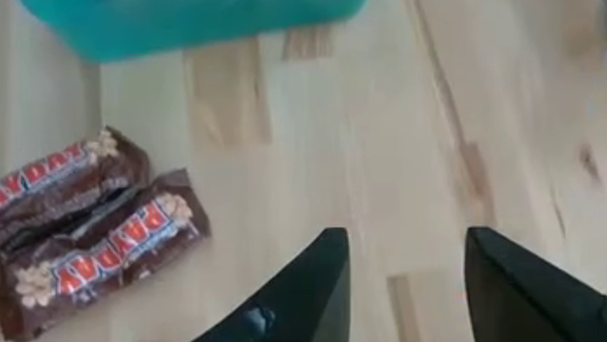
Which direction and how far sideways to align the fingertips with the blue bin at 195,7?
left by 9.8 centimetres

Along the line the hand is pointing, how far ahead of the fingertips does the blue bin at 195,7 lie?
19.6 centimetres

